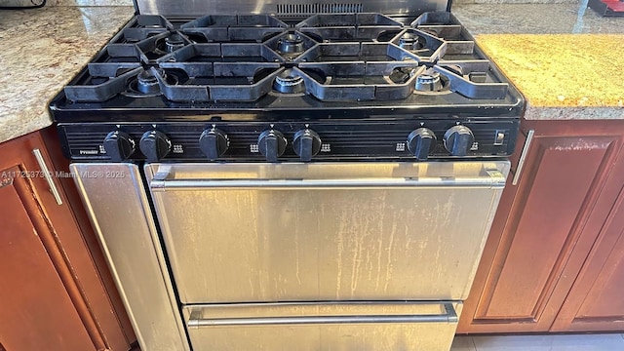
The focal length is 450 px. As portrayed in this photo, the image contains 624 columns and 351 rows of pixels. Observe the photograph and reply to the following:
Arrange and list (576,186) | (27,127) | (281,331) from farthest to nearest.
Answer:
(281,331)
(576,186)
(27,127)

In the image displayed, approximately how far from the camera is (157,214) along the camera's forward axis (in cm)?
103

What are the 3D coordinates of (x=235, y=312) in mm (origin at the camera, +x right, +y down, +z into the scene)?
(-210, 375, 1230)

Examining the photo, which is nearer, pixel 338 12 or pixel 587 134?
pixel 587 134

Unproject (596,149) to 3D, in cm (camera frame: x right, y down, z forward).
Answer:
(64, -6, 101)

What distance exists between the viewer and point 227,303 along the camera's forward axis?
1.21 metres

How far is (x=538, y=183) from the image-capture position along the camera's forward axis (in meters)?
1.06

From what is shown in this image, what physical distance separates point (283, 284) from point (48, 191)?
0.59 meters

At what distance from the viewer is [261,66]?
3.29 ft

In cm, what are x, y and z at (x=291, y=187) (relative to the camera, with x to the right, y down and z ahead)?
(-5, 3, 97)

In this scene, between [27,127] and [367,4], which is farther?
[367,4]

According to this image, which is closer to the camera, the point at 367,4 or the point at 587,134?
the point at 587,134

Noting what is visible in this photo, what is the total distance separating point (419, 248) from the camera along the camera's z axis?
1.10 meters

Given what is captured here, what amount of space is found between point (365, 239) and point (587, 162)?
54cm

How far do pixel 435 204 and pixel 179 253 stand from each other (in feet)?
2.04

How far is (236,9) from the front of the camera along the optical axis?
1.34 metres

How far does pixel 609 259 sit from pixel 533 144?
0.49 meters

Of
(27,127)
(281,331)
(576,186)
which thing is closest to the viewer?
(27,127)

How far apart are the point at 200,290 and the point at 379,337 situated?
0.53 metres

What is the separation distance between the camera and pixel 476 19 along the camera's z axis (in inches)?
53.3

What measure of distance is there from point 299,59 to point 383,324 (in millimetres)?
753

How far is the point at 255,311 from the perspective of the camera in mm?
1230

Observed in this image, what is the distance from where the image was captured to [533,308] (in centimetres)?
134
